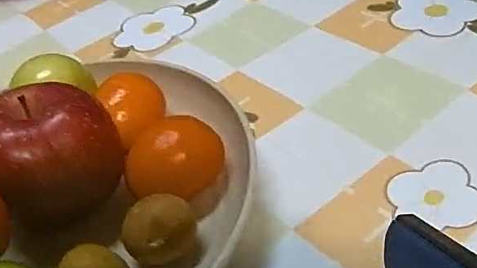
<question>If the image were rotated 180 degrees, which side would the brown fruit at <159, 230> be on, right or left?</question>
<answer>Right.</answer>
<question>Where should a highlight box go to cover the red apple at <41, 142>, right or left?</question>
<answer>Left.</answer>
<question>Quick one: tapping the red apple to move it farther from the brown fruit at <159, 230>. right or left side, as seen in the image?</question>
<answer>Right.</answer>
